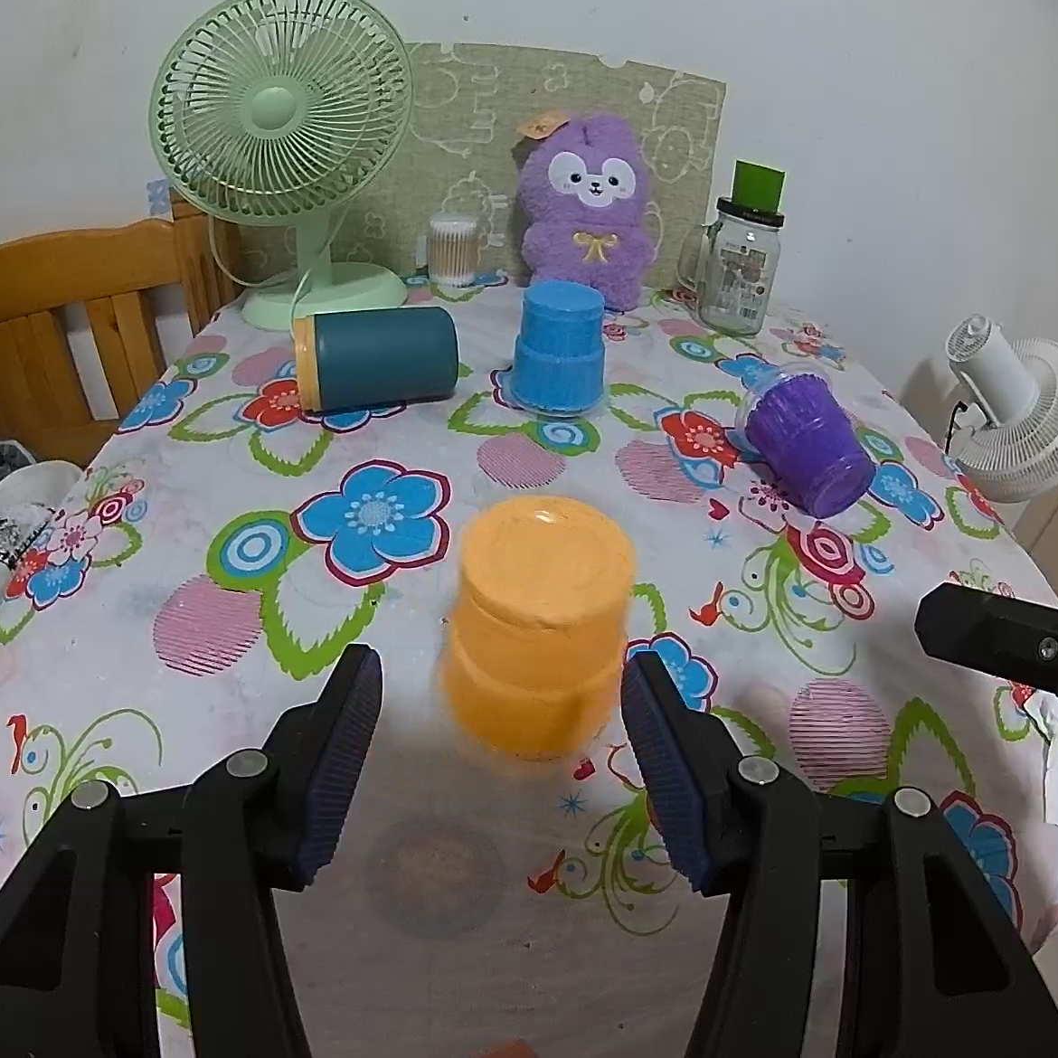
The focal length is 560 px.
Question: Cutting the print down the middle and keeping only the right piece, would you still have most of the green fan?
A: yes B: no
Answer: B

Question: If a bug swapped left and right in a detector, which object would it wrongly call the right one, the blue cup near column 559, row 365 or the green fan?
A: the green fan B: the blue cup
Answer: A

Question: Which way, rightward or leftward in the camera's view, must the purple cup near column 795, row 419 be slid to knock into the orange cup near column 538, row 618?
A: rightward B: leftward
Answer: B

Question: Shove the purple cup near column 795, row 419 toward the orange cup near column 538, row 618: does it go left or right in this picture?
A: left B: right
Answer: A

